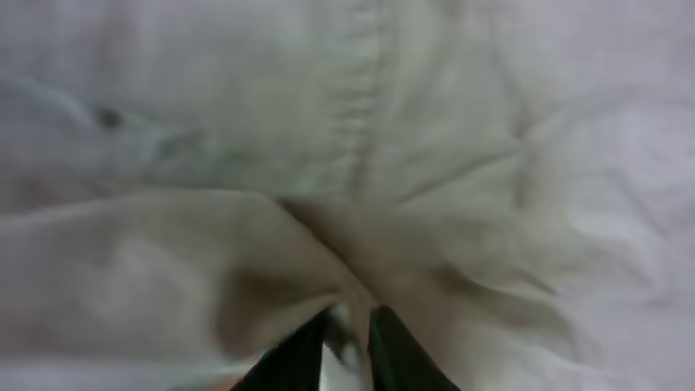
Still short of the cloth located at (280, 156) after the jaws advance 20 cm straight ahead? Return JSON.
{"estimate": false}

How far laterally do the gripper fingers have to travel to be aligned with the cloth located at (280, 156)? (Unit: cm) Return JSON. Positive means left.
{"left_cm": 4}

